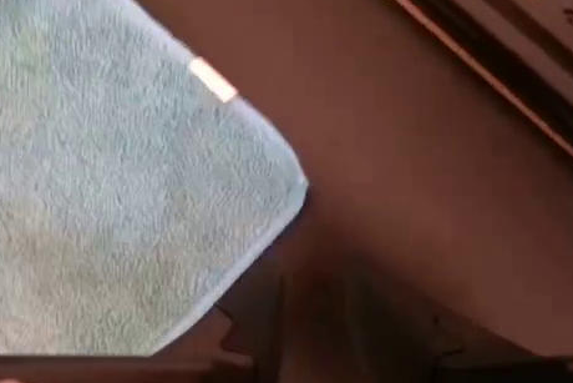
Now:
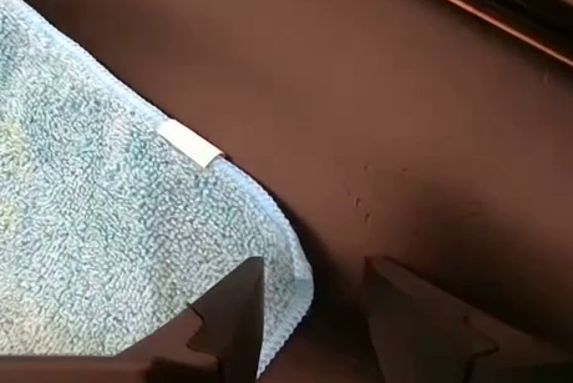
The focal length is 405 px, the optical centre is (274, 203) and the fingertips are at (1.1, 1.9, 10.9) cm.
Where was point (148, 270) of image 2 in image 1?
[164, 178]
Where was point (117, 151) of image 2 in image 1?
[144, 78]
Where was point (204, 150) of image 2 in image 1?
[226, 88]
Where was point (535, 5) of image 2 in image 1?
[478, 38]
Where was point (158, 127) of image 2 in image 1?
[189, 63]
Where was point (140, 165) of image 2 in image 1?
[165, 92]
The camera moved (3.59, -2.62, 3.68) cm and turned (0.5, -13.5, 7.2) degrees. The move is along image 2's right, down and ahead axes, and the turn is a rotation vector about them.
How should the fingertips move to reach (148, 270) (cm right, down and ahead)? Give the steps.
Match in image 1: (164, 178)
Lens distortion: small
With the camera's turn undone = (164, 178) rotated by (-0.5, 13.5, -7.2) degrees = (260, 190)
Parallax in x = 260 - 148 = 112 px
Pixels from centre = 260 - 274 = -14 px
Depth = (focal length · move right - pixels from centre · move ahead) / parallax = (405 · 3.59 - (-14) · 3.68) / 112 = (1453.95 - (-51.52)) / 112 = 1505.47 / 112 = 13.4 cm
Right of the camera = (x - centre x) · depth / focal length = (148 - 274) · 13.4 / 405 = -4.2 cm
Down from the camera = (y - centre y) · depth / focal length = (270 - 203) · 13.4 / 405 = 2.2 cm
Offset = (right, down, depth) - fingertips = (-4.2, 2.2, 13.4) - (1.1, 1.9, 10.9) = (-5.3, 0.3, 2.5) cm
Between the fingers? no
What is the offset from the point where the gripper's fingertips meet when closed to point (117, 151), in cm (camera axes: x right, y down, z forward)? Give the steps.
Match in image 1: (144, 78)
Lens distortion: small
With the camera's turn undone = (144, 78) rotated by (-0.5, 13.5, -7.2) degrees = (230, 98)
Parallax in x = 230 - 117 = 113 px
Pixels from centre = 230 - 274 = -44 px
Depth = (focal length · move right - pixels from centre · move ahead) / parallax = (405 · 3.59 - (-44) · 3.68) / 113 = (1453.95 - (-161.92)) / 113 = 1615.87 / 113 = 14.3 cm
Right of the camera = (x - centre x) · depth / focal length = (117 - 274) · 14.3 / 405 = -5.5 cm
Down from the camera = (y - centre y) · depth / focal length = (151 - 203) · 14.3 / 405 = -1.8 cm
Offset = (right, down, depth) - fingertips = (-5.5, -1.8, 14.3) - (1.1, 1.9, 10.9) = (-6.6, -3.7, 3.4) cm
Between the fingers? no
